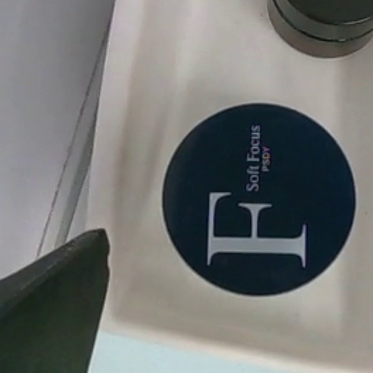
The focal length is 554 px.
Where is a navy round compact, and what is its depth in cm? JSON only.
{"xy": [257, 198], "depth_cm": 17.9}
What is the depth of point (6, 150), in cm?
34.6
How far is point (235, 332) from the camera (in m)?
0.186
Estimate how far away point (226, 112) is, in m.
0.184
